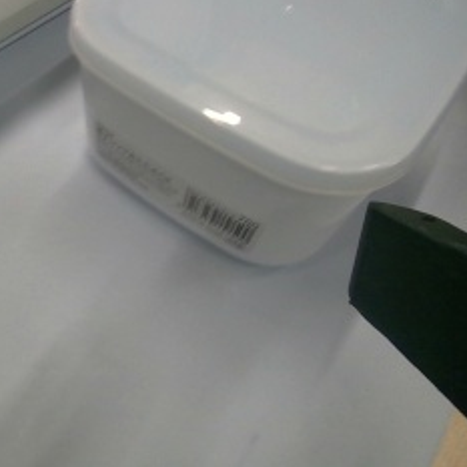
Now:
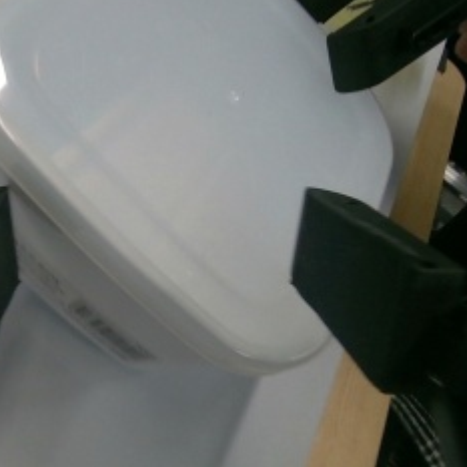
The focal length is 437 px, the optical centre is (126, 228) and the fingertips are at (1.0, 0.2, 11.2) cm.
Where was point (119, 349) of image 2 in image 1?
[232, 236]
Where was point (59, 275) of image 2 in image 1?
[168, 172]
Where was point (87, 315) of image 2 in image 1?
[197, 207]
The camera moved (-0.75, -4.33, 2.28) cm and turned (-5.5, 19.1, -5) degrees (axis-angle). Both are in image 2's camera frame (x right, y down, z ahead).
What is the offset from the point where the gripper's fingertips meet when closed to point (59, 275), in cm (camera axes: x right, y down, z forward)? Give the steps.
Match in image 1: (168, 172)
Lens distortion: small
Without the rotation = (168, 172) rotated by (5.5, -19.1, 5) degrees = (27, 124)
Shift in y = 124 - 275 = -151 px
Pixels from centre = 124 - 228 = -104 px
Depth = (focal length · move down - pixels from centre · move ahead) / shift = (437 · (-4.33) - (-104) · 2.28) / (-151) = (-1892.21 - (-237.12)) / (-151) = -1655.09 / (-151) = 11.0 cm
Right of the camera = (x - centre x) · depth / focal length = (59 - 126) · 11.0 / 437 = -1.7 cm
Down from the camera = (y - centre y) · depth / focal length = (275 - 228) · 11.0 / 437 = 1.2 cm
Offset = (right, down, depth) - fingertips = (-1.7, 1.2, 11.0) - (1.0, 0.2, 11.2) = (-2.7, 1.0, -0.2) cm
Between the fingers? maybe
